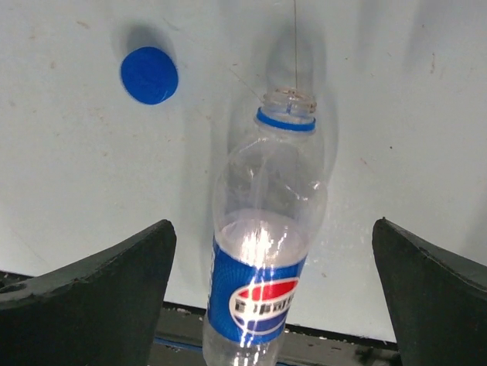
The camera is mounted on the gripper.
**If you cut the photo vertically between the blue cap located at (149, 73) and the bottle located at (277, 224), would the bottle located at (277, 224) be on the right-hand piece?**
Yes.

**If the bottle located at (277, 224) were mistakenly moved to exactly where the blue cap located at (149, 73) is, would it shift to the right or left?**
Left.

